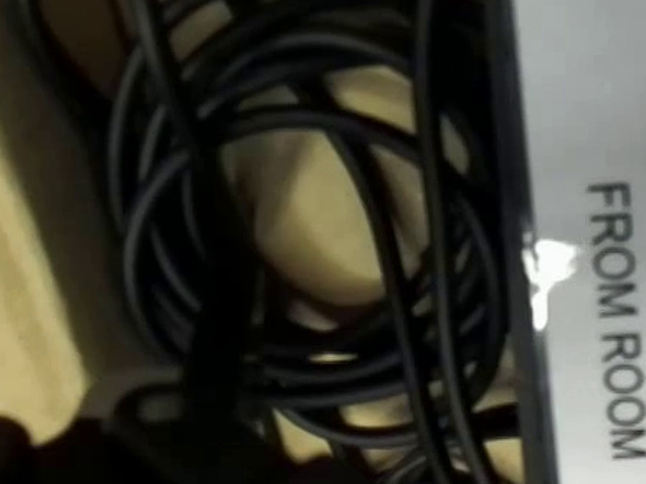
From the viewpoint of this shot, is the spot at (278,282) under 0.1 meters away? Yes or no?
No

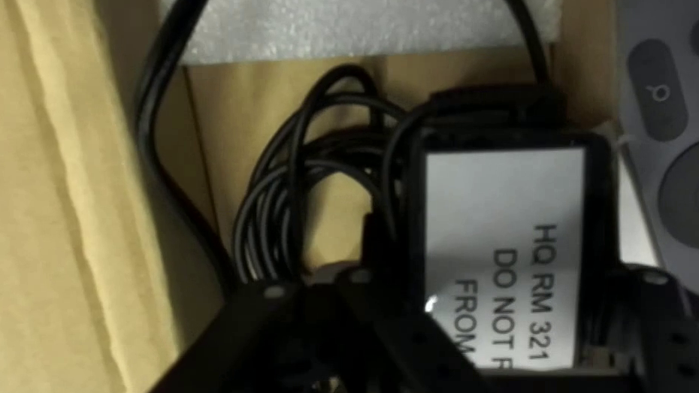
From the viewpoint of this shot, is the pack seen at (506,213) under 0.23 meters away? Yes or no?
Yes

